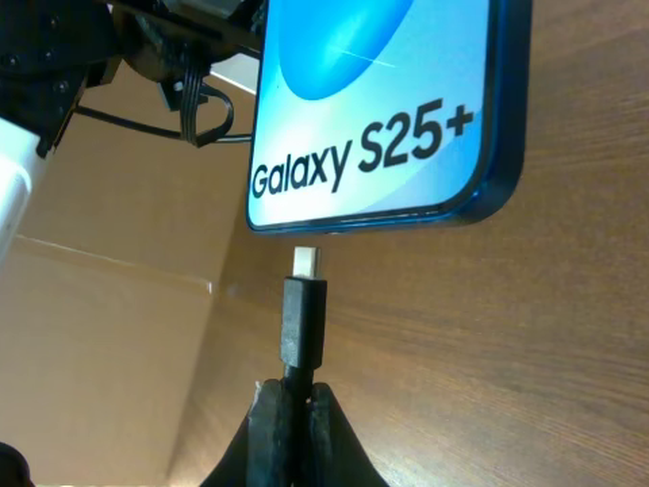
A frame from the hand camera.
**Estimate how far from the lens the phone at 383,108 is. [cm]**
approximately 7.7 cm

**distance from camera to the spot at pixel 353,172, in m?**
approximately 0.080 m

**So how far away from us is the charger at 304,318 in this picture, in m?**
approximately 0.088 m

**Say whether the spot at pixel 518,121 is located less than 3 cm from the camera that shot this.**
no

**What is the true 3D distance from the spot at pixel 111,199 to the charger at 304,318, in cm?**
approximately 81.1 cm

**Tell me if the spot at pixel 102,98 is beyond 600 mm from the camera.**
yes

